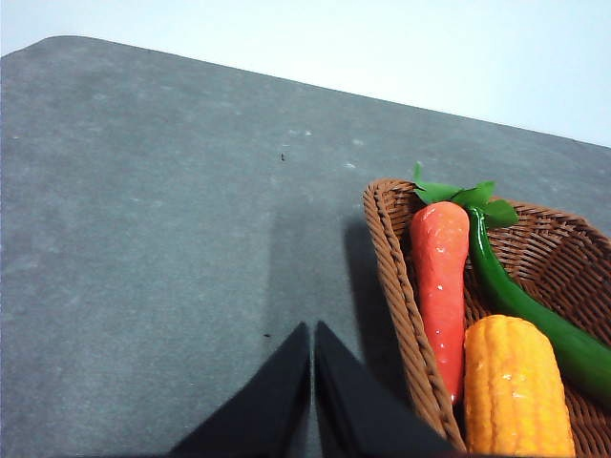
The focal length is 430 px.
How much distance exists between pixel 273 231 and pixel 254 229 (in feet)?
0.052

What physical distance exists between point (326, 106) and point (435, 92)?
211mm

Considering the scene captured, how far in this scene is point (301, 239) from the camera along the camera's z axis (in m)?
0.360

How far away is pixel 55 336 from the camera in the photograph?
23.7 centimetres

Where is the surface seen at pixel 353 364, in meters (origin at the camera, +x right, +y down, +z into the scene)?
(0.008, 0.031, 0.099)

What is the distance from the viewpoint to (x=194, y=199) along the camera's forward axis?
37.2cm

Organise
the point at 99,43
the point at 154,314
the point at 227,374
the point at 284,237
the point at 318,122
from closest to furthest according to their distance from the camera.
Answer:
1. the point at 227,374
2. the point at 154,314
3. the point at 284,237
4. the point at 318,122
5. the point at 99,43

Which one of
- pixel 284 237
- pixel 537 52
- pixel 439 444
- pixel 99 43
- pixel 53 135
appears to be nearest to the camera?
pixel 439 444

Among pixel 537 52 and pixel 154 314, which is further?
pixel 537 52

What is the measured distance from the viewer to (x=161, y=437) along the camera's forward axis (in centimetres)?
20.6

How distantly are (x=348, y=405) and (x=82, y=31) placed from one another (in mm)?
759

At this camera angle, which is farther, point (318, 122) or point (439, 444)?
point (318, 122)

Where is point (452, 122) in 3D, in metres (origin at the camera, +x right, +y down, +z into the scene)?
(0.223, -0.175, 0.718)

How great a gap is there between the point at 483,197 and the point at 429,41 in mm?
453

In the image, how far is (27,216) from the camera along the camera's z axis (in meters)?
0.308

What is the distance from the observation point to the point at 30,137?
0.391 m

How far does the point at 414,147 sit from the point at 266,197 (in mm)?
271

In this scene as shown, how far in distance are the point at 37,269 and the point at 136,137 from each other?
0.201 meters

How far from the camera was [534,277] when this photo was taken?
363 mm

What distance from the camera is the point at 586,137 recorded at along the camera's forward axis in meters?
0.795

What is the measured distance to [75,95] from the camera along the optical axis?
48.1 cm

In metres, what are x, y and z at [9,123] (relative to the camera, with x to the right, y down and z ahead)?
(-0.286, -0.097, 0.403)

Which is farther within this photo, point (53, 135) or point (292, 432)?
point (53, 135)
